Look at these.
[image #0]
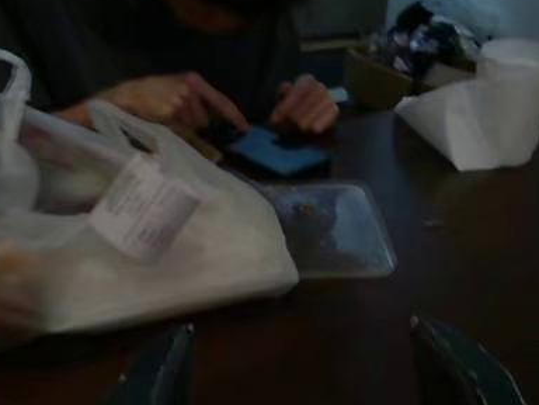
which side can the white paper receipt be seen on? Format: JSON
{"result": "left"}

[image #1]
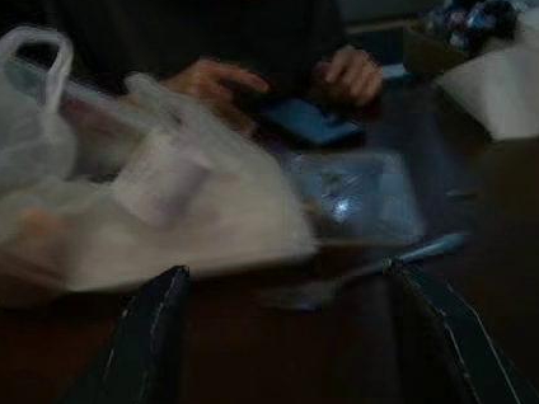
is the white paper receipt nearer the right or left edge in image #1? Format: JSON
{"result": "left"}

